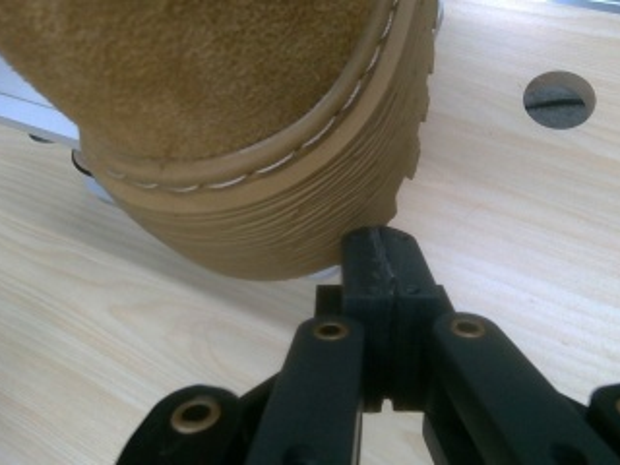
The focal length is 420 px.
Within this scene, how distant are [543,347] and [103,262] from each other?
0.335 metres

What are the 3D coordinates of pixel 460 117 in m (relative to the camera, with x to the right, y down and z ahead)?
(0.115, -0.088, 0.313)

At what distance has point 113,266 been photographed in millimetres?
352

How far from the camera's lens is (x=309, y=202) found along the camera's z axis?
11.8 cm

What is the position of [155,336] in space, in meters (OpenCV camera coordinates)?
(-0.116, 0.079, 0.326)

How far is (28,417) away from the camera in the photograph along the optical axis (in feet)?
1.095

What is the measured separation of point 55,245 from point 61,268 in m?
0.023

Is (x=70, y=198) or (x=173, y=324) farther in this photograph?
(x=70, y=198)

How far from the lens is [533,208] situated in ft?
0.921

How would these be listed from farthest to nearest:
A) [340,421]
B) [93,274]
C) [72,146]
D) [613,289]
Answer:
[93,274], [613,289], [72,146], [340,421]

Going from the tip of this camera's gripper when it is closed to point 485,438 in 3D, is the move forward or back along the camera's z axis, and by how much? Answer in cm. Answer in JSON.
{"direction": "back", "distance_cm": 5.8}

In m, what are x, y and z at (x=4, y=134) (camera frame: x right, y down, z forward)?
(-0.295, -0.095, 0.425)

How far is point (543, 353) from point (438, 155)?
153 mm

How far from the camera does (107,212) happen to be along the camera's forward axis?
0.368 m

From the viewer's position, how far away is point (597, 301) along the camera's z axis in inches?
10.04

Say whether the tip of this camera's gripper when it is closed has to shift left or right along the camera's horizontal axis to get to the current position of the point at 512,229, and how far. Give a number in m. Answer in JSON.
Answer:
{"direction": "right", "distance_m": 0.124}

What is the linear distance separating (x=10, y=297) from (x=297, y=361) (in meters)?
0.393

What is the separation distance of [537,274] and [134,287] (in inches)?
11.76

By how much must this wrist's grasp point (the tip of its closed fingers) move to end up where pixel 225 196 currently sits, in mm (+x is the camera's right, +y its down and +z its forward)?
(-39, -16, 5)

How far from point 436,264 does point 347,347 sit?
233mm

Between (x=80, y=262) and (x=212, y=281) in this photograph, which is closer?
(x=212, y=281)

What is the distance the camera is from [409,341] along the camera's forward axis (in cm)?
8.2

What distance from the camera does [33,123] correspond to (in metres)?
0.170

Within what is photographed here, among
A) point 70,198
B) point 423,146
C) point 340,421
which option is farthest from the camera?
point 70,198

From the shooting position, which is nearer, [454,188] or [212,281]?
[454,188]

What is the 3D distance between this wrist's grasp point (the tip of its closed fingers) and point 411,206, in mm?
202

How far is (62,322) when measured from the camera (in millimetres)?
349
